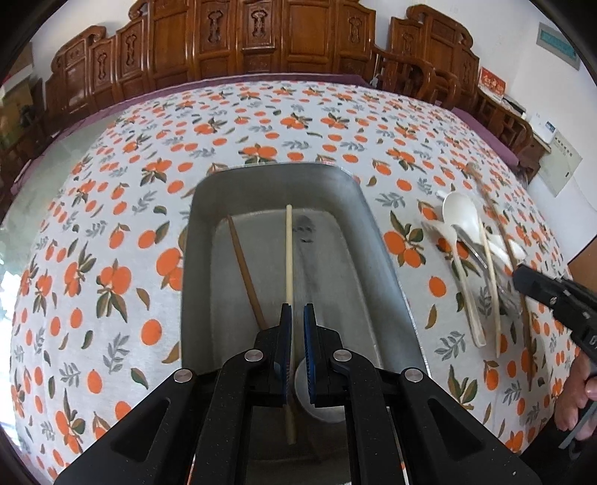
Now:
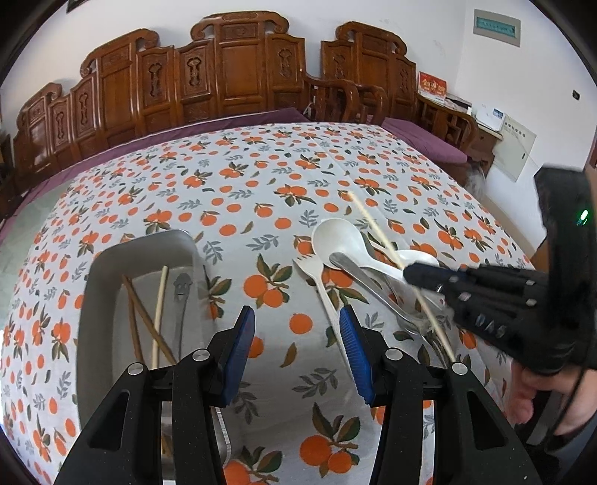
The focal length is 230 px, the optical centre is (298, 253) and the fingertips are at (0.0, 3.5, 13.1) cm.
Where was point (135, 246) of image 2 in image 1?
[253, 174]
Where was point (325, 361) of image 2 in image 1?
[457, 325]
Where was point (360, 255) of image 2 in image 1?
[474, 232]
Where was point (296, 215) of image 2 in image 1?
[413, 180]
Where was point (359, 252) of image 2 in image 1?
[474, 229]
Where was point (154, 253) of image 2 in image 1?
[275, 186]
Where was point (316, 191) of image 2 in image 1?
[423, 162]
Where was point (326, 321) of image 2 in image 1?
[456, 287]
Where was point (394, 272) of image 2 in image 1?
[500, 253]
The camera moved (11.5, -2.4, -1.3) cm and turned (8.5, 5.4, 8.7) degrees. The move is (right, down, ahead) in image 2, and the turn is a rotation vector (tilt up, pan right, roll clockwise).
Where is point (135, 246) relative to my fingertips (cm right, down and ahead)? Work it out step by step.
Same point in image 1: (253, 174)
Lens distortion: too large to triangulate
Depth by eye ~ 19.2 cm
Right of the camera ~ -16.7 cm
Down from the camera ~ -0.7 cm
Offset = (right, down, depth) - fingertips = (-16.7, -0.7, 19.2) - (0.0, 3.5, 13.1) = (-16.7, -4.2, 6.1) cm
Between the fingers? no
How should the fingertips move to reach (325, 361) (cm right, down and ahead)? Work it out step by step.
Same point in image 1: (457, 325)
Lens distortion: too large to triangulate
Depth by eye ~ 18.0 cm
Right of the camera ~ 2.4 cm
Down from the camera ~ 9.2 cm
Offset = (right, down, depth) - fingertips = (2.4, 9.2, 18.0) - (0.0, 3.5, 13.1) = (2.4, 5.7, 4.9) cm
Between the fingers? no
